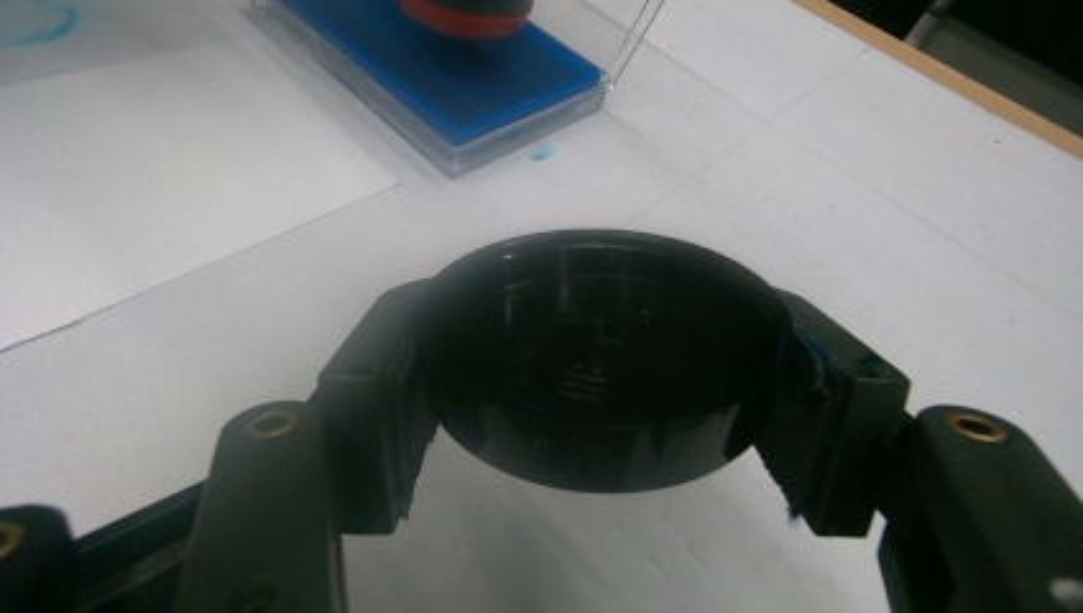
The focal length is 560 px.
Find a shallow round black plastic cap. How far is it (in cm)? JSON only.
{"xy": [604, 335], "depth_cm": 11.2}
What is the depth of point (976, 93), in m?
0.385
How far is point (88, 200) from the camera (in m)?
0.165
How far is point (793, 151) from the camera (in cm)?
25.9
